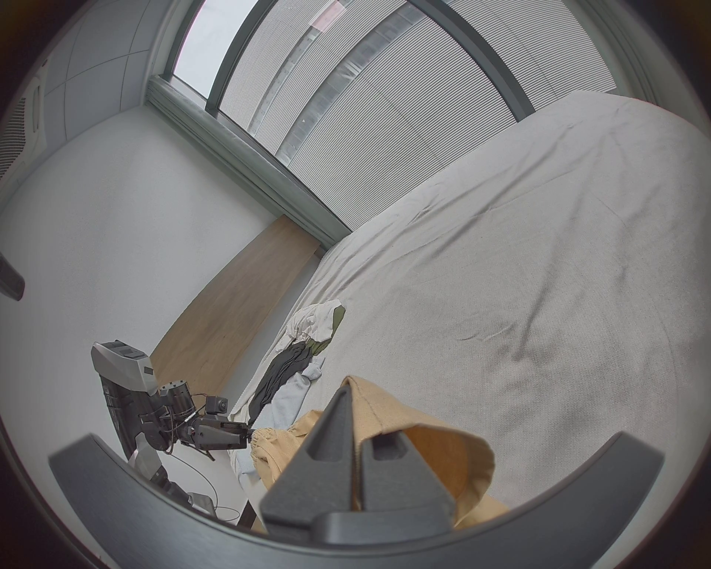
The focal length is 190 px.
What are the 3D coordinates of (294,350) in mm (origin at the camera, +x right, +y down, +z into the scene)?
(-201, 216, 602)

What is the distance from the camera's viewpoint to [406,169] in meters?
1.045

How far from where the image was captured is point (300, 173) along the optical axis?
1287mm

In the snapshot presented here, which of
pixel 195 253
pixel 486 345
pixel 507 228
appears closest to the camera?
pixel 486 345

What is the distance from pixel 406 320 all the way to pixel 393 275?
17.9cm

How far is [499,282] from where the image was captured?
255mm

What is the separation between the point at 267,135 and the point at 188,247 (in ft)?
3.217

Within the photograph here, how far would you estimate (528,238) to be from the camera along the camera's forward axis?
0.252m

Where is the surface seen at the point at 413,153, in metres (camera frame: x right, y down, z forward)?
(0.344, -0.774, 0.970)

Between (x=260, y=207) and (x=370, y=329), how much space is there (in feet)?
4.745

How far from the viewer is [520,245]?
25.7cm

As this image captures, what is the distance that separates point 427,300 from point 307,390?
0.374m

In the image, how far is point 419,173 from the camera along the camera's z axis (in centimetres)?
103.3

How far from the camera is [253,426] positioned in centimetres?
45.5

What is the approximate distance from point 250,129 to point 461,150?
1.505 metres

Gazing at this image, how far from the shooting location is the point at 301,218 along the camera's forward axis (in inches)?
54.31

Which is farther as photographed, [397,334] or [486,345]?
[397,334]

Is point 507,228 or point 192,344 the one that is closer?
point 507,228

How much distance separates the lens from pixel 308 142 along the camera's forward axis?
110.5cm

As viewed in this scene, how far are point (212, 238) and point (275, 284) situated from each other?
1.744 ft

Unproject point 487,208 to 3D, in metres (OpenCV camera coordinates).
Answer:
(0.314, -0.181, 0.379)

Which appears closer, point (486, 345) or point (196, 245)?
point (486, 345)

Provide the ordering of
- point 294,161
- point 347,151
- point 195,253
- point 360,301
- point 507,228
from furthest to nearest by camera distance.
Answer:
point 294,161 > point 347,151 > point 195,253 > point 360,301 > point 507,228
